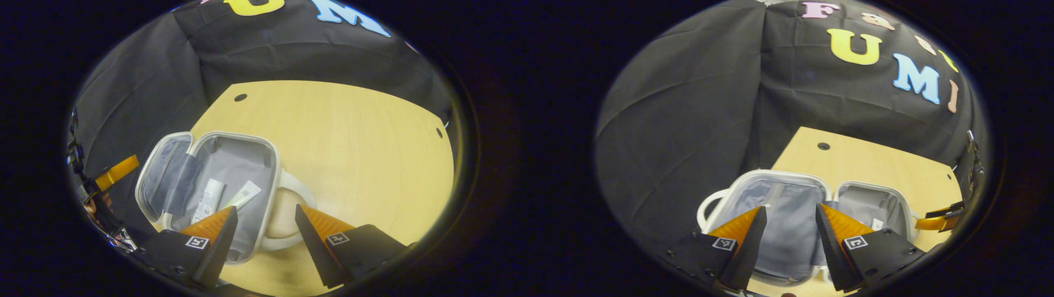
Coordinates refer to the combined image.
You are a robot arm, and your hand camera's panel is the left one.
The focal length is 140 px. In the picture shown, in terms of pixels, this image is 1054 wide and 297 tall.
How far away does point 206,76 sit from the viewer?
78.8cm

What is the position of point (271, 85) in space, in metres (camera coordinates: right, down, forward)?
(0.030, -0.312, 0.488)

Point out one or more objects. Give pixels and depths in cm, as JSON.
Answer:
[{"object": "small white suitcase", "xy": [231, 136], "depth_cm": 26.3}, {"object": "white tube", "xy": [211, 199], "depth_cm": 23.1}, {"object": "wooden table", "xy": [329, 136], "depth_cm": 28.4}, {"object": "carry handle", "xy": [299, 193], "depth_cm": 19.5}]

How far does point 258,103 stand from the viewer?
1.405 feet

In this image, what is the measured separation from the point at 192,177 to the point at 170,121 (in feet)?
2.303

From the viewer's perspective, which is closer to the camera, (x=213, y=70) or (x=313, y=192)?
(x=313, y=192)

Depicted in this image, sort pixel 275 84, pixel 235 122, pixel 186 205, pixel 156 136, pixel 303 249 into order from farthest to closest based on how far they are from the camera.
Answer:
1. pixel 156 136
2. pixel 275 84
3. pixel 235 122
4. pixel 186 205
5. pixel 303 249

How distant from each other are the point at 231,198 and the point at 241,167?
76mm

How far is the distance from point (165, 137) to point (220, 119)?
198 millimetres

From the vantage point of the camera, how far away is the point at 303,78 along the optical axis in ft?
1.961

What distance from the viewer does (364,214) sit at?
0.166 m

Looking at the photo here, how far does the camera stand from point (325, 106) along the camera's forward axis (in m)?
0.341

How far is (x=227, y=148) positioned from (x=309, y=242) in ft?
0.868

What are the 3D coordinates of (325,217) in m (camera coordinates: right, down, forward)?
(0.060, 0.072, 0.106)

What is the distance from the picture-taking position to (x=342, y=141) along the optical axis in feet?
0.877

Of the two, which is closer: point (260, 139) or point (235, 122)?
point (260, 139)

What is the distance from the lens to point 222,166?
290mm

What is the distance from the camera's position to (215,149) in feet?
0.999
